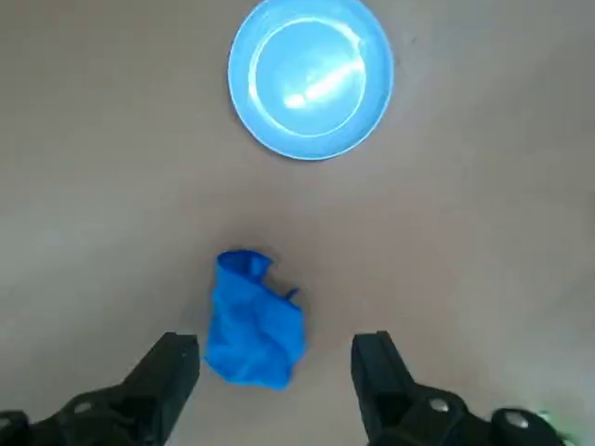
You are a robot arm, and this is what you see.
[request] Whats the length of the blue cloth
Use a full sentence.
[reply] The true length of the blue cloth, not its pixel size, is 182 mm.
[request] Estimate the blue cloth's real width, not how big it looks in the image. Tell me briefly.
[reply] In reality, the blue cloth is 121 mm wide.
[request] From the camera, how far is the light sky-blue plastic plate? Use a full sentence.
[reply] Relative to the camera, the light sky-blue plastic plate sits at a depth of 446 mm.
[request] Give me the depth of the blue cloth. Use a full sentence.
[reply] The blue cloth lies at roughly 478 mm from the camera.
